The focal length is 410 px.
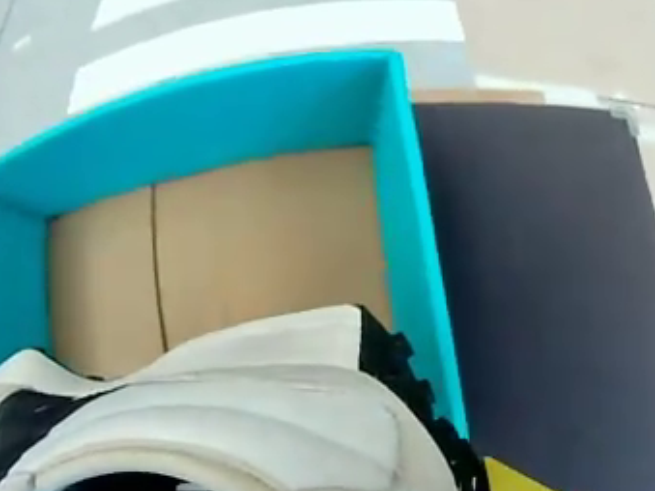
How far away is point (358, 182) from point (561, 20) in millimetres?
1599

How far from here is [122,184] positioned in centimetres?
35.1

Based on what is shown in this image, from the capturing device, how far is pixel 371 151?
0.366 metres

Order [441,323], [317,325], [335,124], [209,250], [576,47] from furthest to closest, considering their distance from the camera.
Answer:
[576,47], [209,250], [335,124], [441,323], [317,325]

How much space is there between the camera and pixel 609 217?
35.8 cm

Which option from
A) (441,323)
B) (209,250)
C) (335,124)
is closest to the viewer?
(441,323)

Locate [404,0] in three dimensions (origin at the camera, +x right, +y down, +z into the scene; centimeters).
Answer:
(21.6, -94.3, 134.6)

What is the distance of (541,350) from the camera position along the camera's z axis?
0.333 m

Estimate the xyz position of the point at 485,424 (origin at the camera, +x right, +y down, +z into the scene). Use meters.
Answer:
(0.138, 0.161, 0.321)

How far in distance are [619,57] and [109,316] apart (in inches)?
75.13

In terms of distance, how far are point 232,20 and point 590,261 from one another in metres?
1.466

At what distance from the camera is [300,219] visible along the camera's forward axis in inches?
14.09

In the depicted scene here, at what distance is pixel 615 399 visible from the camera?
317 millimetres

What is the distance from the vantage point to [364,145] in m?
0.368

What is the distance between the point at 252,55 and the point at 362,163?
3.782 feet

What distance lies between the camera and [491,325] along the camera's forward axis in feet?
1.118

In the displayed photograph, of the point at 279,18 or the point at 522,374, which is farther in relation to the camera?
the point at 279,18

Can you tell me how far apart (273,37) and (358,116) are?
121.3 cm

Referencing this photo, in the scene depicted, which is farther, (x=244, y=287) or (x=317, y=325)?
(x=244, y=287)

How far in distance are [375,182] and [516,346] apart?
0.652 feet

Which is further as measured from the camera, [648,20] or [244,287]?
[648,20]

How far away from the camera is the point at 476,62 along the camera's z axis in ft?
4.194

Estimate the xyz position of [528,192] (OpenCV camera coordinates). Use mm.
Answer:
(193, -58, 365)
